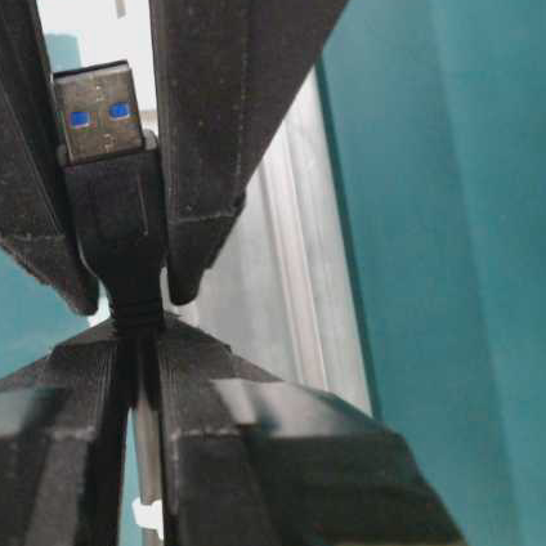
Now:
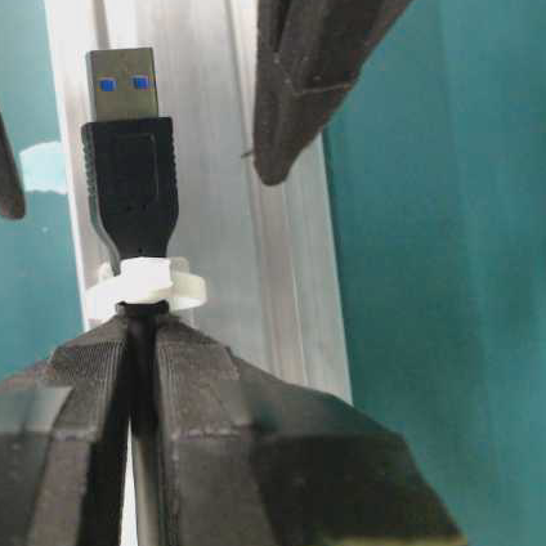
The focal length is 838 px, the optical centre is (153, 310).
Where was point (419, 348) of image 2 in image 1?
[397, 148]
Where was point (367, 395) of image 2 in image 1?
[351, 193]
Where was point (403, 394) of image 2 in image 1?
[385, 191]
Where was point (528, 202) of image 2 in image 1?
[492, 12]
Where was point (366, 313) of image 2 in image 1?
[346, 118]
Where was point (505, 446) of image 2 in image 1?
[484, 236]
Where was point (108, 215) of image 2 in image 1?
moved
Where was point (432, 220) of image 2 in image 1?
[402, 32]
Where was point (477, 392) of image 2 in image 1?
[454, 187]
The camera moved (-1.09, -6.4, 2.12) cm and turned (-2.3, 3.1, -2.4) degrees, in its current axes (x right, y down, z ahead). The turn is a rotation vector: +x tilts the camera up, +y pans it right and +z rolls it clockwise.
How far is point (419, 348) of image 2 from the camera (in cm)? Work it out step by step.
In image 1: (397, 148)
Lens distortion: small
With the camera's turn undone = (397, 148) rotated by (2.3, -3.1, 2.4) degrees = (358, 125)
Shift in y = 125 - 348 = -223 px
Pixels from centre = 125 - 310 = -185 px
Depth = (focal length · move down - pixels from centre · move ahead) / shift = (838 · (-6.4) - (-185) · 2.12) / (-223) = (-5363.2 - (-392.2)) / (-223) = -4971 / (-223) = 22.3 cm
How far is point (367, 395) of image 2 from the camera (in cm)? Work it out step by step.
In image 1: (351, 193)
Lens distortion: small
With the camera's turn undone = (351, 193) rotated by (2.3, -3.1, 2.4) degrees = (310, 167)
Shift in y = 167 - 395 = -228 px
Pixels from centre = 167 - 310 = -143 px
Depth = (focal length · move down - pixels from centre · move ahead) / shift = (838 · (-6.4) - (-143) · 2.12) / (-228) = (-5363.2 - (-303.16)) / (-228) = -5060.04 / (-228) = 22.2 cm
